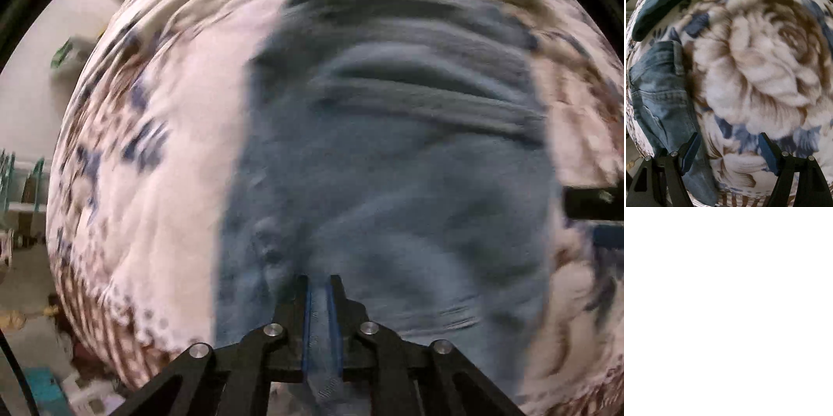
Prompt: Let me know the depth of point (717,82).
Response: Approx. 11.2 cm

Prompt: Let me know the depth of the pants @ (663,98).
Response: Approx. 11.4 cm

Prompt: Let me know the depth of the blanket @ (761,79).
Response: Approx. 9.4 cm

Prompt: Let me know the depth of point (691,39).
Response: Approx. 11.0 cm

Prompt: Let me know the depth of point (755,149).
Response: Approx. 11.5 cm

